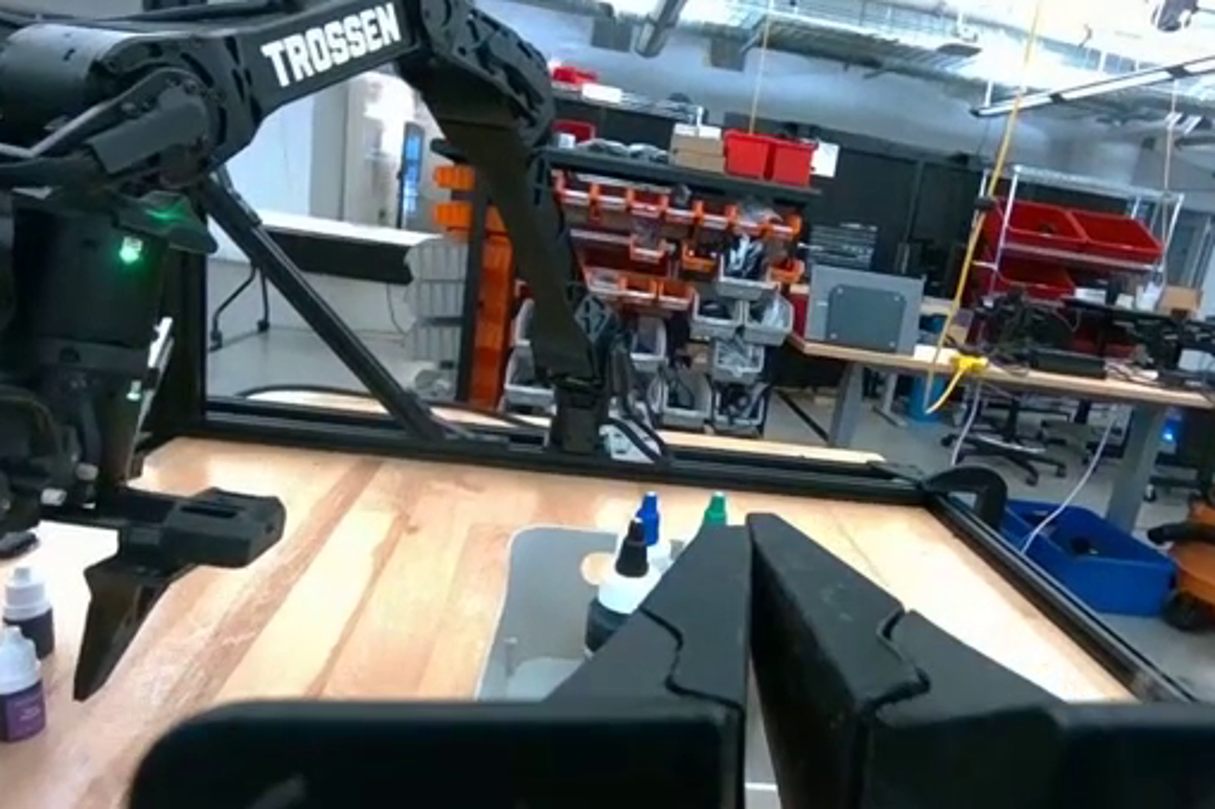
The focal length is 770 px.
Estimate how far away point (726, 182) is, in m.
2.228
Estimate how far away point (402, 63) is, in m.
0.485
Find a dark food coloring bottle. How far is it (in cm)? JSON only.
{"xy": [15, 693], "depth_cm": 32.0}
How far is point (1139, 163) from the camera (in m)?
5.061
